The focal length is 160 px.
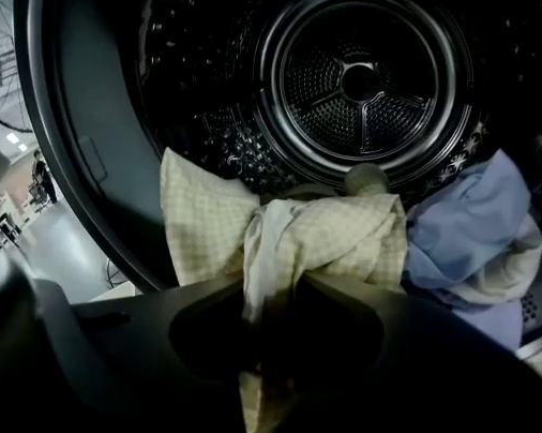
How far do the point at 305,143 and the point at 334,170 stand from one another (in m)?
0.114

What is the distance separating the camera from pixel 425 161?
0.942 feet

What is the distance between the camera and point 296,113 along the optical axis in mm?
385

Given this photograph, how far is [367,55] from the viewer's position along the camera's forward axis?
23.0 centimetres

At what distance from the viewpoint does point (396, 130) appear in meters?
0.307

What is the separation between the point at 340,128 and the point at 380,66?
0.196m

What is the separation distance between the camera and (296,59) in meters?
0.296

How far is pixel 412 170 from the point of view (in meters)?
0.316

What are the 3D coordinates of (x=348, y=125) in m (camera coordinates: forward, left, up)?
(0.360, -0.208, 0.237)

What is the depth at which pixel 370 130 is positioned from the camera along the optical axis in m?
0.339

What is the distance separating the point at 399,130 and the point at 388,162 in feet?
0.297

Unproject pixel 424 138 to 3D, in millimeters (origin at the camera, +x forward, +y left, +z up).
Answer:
(270, -380, 178)

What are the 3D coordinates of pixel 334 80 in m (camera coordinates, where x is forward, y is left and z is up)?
(0.304, -0.160, 0.339)

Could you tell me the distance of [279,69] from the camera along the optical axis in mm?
316

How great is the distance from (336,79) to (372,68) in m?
0.098

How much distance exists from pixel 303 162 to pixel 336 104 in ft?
0.605

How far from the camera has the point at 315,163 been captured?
16.91 inches
